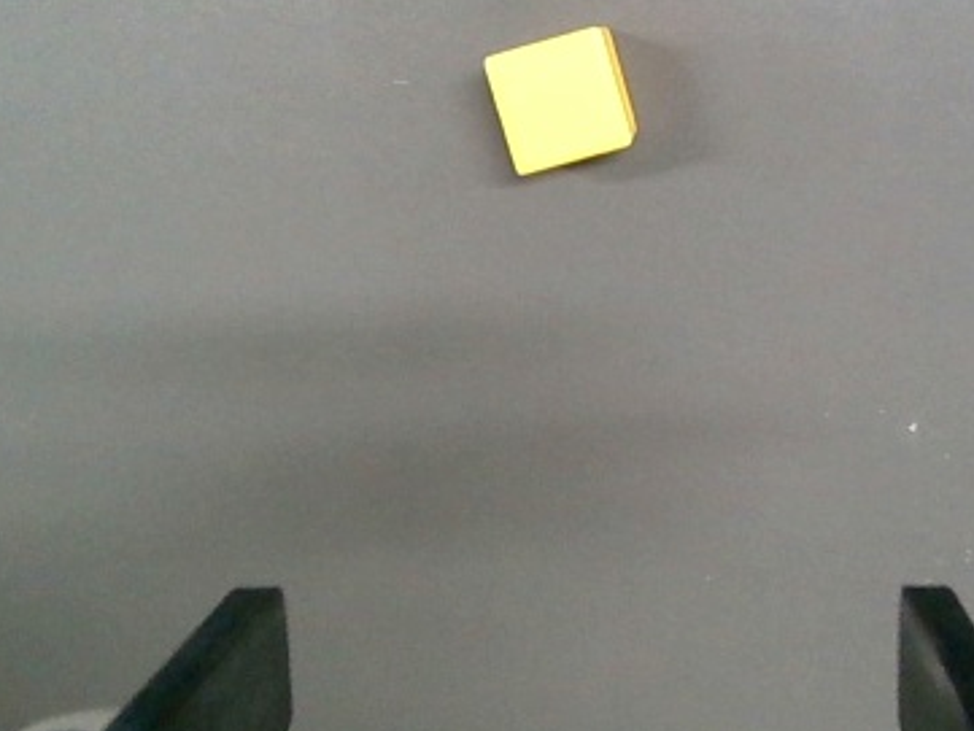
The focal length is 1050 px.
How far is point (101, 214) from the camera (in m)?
0.490
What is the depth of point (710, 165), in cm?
47.7
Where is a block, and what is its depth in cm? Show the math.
Pixel: (562, 101)
Opposite edges: (498, 120), (628, 83)
Size in pixels = √((628 - 498)² + (120 - 83)²) = 135 px
Physical size ≈ 5.5 cm
Depth = focal length × physical size / size in pixels = 1050 × 5.5 / 135 = 42.8 cm
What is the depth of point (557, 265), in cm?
48.8
